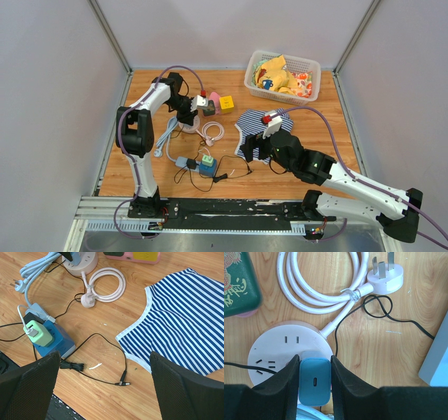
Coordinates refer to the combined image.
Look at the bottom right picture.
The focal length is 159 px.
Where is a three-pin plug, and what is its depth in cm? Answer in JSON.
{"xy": [385, 276], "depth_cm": 16.4}
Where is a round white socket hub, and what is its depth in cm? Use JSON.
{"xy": [276, 345], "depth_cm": 17.4}
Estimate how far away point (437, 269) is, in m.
0.195
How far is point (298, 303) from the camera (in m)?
0.187
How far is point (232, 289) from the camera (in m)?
0.103
